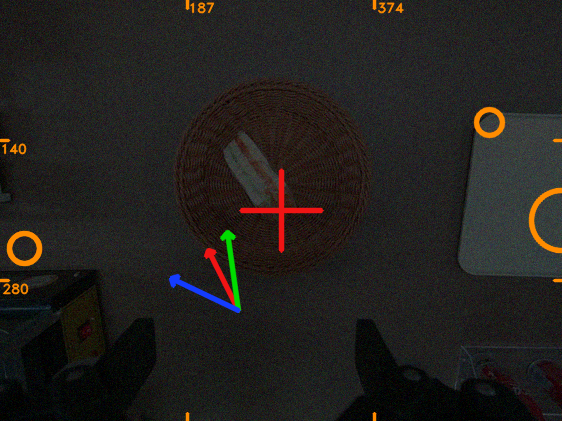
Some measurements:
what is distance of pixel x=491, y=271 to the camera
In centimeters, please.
approx. 57.7 cm
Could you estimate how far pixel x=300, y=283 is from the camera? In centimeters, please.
approx. 59.3 cm
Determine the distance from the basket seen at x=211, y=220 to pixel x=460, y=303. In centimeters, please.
approx. 45.3 cm
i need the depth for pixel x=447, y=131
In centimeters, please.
approx. 53.4 cm
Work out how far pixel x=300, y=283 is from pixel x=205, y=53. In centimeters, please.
approx. 40.3 cm
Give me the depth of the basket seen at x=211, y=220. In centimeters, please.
approx. 54.7 cm
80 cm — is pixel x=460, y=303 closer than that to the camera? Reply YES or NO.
YES
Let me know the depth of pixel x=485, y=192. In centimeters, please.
approx. 55.2 cm
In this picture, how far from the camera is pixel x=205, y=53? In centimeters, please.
approx. 52.0 cm
